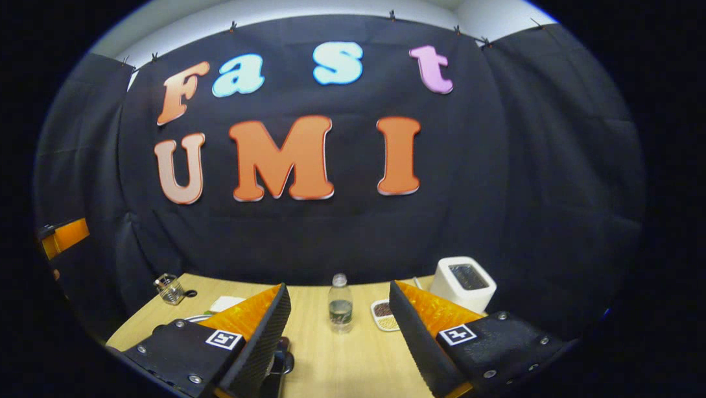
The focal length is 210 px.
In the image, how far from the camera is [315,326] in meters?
0.443

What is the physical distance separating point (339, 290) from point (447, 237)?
0.555m

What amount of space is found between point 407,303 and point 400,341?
1.416 ft

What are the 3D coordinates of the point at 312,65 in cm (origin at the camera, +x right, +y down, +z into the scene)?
(-12.9, -52.8, 57.2)

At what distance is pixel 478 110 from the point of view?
0.672m

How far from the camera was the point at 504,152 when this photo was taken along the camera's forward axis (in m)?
0.708

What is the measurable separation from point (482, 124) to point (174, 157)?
1239 mm

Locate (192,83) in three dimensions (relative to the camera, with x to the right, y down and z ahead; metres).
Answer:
(-0.623, -0.529, 0.511)

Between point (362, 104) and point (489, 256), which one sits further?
point (489, 256)

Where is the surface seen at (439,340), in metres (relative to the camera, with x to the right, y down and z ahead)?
(0.041, 0.071, 0.066)

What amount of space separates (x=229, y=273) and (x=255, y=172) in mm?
478

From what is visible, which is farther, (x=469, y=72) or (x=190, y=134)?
(x=469, y=72)

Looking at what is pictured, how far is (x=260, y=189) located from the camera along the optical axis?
62.8 cm

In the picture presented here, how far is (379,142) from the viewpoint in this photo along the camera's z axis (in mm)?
665

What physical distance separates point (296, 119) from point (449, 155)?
560 mm

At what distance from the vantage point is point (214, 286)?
1.845 ft

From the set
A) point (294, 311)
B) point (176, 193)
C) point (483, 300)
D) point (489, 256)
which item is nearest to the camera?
point (483, 300)

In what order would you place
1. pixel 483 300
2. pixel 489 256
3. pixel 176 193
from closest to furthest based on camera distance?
1. pixel 483 300
2. pixel 176 193
3. pixel 489 256

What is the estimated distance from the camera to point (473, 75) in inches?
25.16

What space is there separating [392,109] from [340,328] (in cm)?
76.2

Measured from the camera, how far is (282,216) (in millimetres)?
662

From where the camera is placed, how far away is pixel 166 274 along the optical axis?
435mm

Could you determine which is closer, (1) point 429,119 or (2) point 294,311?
(2) point 294,311
